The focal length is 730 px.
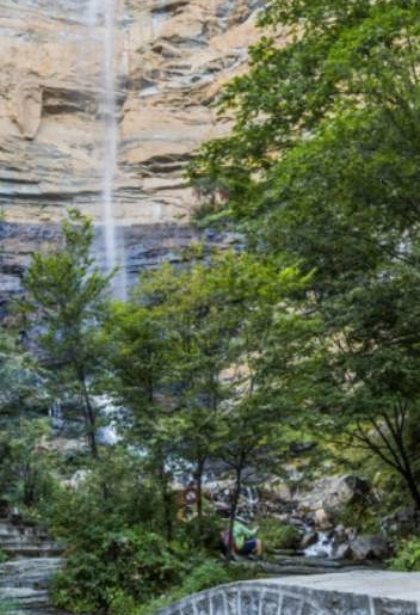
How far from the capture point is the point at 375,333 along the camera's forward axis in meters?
11.0

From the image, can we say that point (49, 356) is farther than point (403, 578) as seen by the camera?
Yes

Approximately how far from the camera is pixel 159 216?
2882 cm

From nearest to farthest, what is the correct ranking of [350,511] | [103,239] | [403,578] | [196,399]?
[403,578] → [196,399] → [350,511] → [103,239]

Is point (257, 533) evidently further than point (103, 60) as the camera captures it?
No

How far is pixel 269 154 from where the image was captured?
51.9 ft

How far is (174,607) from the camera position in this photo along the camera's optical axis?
7.26 m

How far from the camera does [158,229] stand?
28347 millimetres

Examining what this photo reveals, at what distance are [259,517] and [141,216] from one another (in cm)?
1697

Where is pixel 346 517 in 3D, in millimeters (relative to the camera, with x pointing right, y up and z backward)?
(2767, -4240, -14567)

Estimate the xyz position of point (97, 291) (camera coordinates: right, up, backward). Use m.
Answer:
(-1.85, 0.26, -12.32)

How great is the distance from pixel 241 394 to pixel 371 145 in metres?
4.53

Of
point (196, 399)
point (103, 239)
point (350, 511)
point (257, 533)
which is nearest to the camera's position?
point (196, 399)

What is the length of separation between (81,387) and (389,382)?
4897 mm

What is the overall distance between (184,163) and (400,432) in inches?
813

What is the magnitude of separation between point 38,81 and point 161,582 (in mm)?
25286

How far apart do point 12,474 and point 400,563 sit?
291 inches

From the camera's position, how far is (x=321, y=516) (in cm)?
1522

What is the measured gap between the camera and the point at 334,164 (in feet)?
36.9

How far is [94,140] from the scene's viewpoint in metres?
30.5

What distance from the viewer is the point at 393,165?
10.9 metres

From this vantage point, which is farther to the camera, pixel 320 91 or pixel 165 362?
pixel 320 91

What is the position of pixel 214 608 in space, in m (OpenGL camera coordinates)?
(0.05, -2.81, -6.85)
